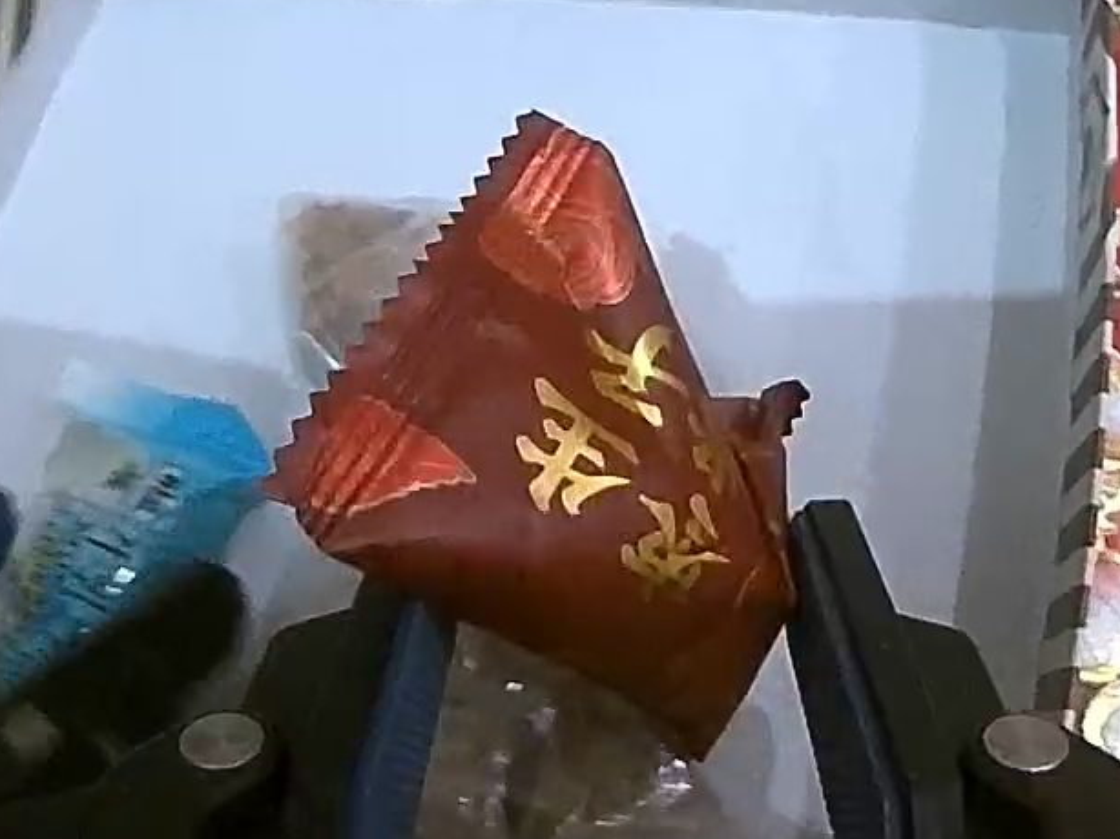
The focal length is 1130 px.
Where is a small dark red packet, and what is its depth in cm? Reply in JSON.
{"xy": [524, 455], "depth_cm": 9.5}
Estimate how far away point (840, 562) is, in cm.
10.2
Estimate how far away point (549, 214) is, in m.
0.108
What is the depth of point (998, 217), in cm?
18.5
